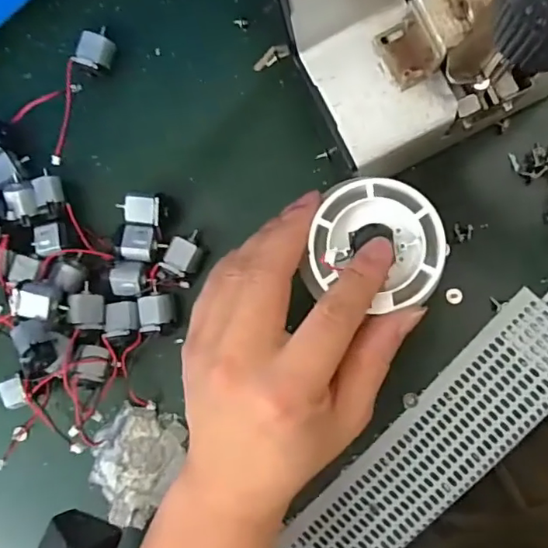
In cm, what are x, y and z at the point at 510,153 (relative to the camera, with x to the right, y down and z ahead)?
(12.9, -6.6, 29.2)

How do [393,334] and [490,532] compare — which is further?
[490,532]

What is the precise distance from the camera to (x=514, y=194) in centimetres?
28.9

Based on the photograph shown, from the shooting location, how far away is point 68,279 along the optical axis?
0.303m

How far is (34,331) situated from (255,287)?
5.71 inches

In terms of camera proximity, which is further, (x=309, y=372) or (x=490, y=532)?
(x=490, y=532)

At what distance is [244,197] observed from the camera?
32.0cm

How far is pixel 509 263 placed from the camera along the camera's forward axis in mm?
287

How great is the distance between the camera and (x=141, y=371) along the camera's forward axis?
0.316 m

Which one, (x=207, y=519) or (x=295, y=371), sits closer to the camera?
(x=295, y=371)

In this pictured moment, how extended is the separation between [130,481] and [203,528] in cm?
10.0

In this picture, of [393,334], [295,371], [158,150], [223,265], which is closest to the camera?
[295,371]

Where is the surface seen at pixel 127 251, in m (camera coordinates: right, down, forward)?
(-0.079, -0.012, 0.298)

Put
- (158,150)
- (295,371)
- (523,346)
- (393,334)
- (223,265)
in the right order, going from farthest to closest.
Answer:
(158,150) > (523,346) > (223,265) > (393,334) > (295,371)

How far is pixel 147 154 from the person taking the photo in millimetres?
315

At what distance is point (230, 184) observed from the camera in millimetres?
318

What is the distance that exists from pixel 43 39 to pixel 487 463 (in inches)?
13.63

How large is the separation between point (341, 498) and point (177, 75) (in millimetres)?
255

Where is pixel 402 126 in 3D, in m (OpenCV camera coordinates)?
(0.053, -0.061, 0.221)

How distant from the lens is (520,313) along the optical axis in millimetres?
287

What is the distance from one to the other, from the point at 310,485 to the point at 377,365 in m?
0.119

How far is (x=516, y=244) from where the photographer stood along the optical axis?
0.945 ft

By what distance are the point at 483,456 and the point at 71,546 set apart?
206mm
